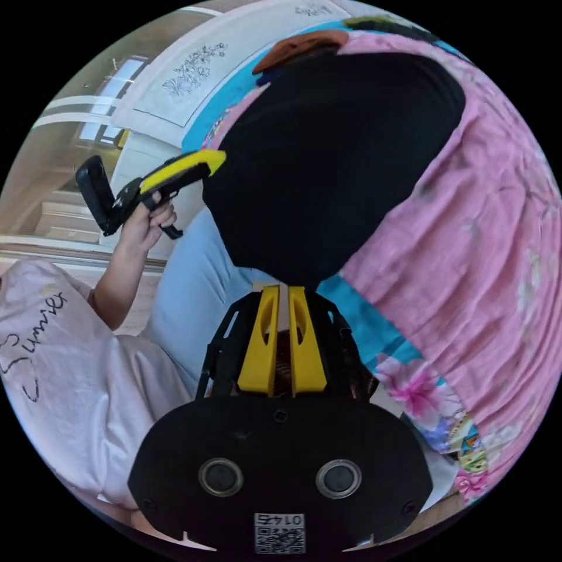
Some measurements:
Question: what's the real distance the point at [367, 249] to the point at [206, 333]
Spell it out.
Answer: Ten inches.

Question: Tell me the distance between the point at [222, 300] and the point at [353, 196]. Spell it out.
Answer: Ten inches.

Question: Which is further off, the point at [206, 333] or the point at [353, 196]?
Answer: The point at [206, 333].

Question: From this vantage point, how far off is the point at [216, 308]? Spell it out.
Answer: Eleven inches.

